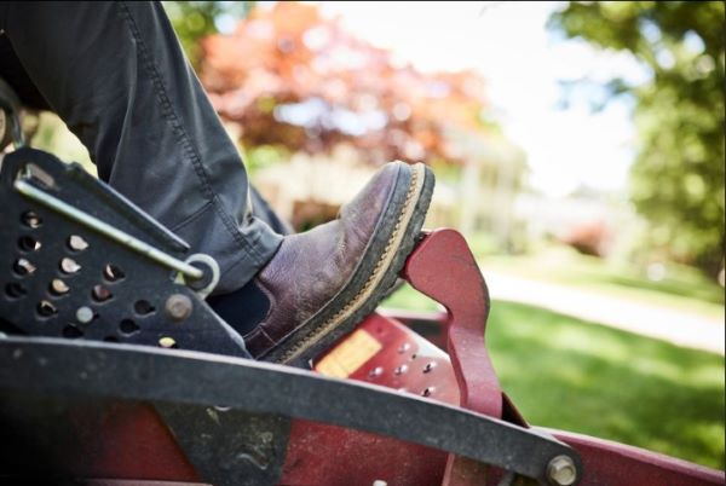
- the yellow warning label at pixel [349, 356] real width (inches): 1.6
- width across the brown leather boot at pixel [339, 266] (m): 0.119
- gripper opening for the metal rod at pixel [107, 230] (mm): 10
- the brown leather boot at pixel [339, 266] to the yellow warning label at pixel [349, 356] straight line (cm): 33.6
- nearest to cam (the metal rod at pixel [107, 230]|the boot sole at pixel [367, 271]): metal rod
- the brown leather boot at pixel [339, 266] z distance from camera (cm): 108.7
